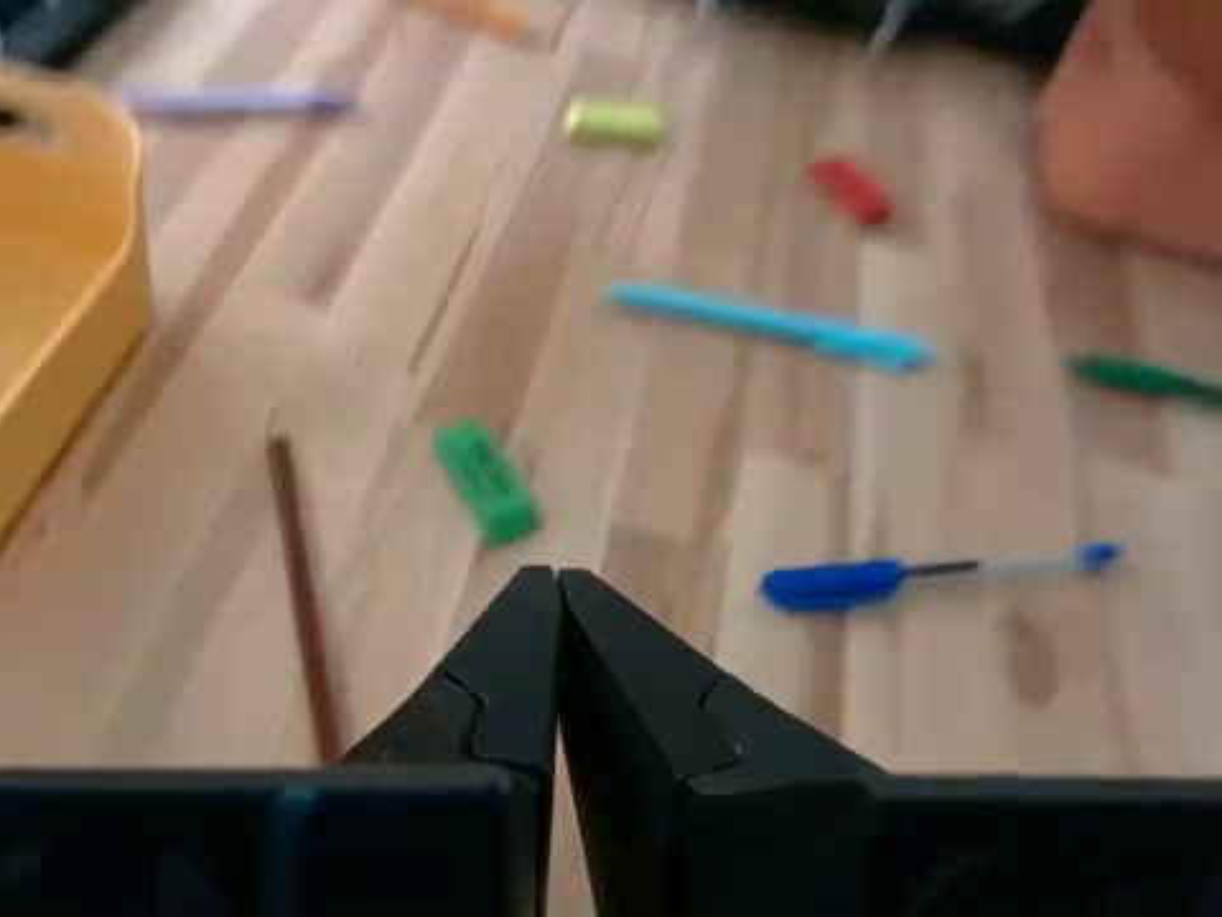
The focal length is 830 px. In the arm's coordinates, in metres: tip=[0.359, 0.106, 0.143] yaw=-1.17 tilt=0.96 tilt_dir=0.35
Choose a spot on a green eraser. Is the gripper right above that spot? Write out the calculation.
Green eraser: at (497, 497)
Spot straight below the gripper: (496, 840)
Error right in the image ≈ 0.001 m
Error up in the image ≈ 0.113 m
Image right, in the arm's axes = (cos(yaw), sin(yaw)) = (cos(-1.17), sin(-1.17)) = (0.390, -0.921)
Image up, in the arm's axes = (-sin(yaw), cos(yaw)) = (0.921, 0.390)
Move = error right × image right + error up × image up = 0.001 × (0.390, -0.921) + 0.113 × (0.921, 0.390) = (0.104, 0.043) m
New position = tip + move = (0.359, 0.106) + (0.104, 0.043) = (0.463, 0.149) m
Length of the move = √(0.104² + 0.043²) = 0.113 m
Lined up (within 0.02 m)? 0.113 ≥ 0.02, so no
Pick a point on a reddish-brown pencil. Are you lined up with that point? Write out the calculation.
Reddish-brown pencil: at (281, 469)
Spot straight below the gripper: (496, 840)
Error right in the image ≈ -0.077 m
Error up in the image ≈ 0.123 m
Image right, in the arm's axes = (cos(yaw), sin(yaw)) = (cos(-1.17), sin(-1.17)) = (0.390, -0.921)
Image up, in the arm's axes = (-sin(yaw), cos(yaw)) = (0.921, 0.390)
Move = error right × image right + error up × image up = -0.077 × (0.390, -0.921) + 0.123 × (0.921, 0.390) = (0.083, 0.119) m
New position = tip + move = (0.359, 0.106) + (0.083, 0.119) = (0.442, 0.225) m
Length of the move = √(0.083² + 0.119²) = 0.145 m
Lined up (within 0.02 m)? 0.145 ≥ 0.02, so no
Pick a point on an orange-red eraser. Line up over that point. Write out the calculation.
Orange-red eraser: at (841, 177)
Spot straight below the gripper: (496, 840)
Error right in the image ≈ 0.175 m
Error up in the image ≈ 0.309 m
Image right, in the arm's axes = (cos(yaw), sin(yaw)) = (cos(-1.17), sin(-1.17)) = (0.390, -0.921)
Image up, in the arm's axes = (-sin(yaw), cos(yaw)) = (0.921, 0.390)
Move = error right × image right + error up × image up = 0.175 × (0.390, -0.921) + 0.309 × (0.921, 0.390) = (0.353, -0.041) m
New position = tip + move = (0.359, 0.106) + (0.353, -0.041) = (0.712, 0.065) m
Length of the move = √(0.353² + (-0.041)²) = 0.355 m
Lined up to begin with (within 0.02 m)? 0.355 ≥ 0.02, so no
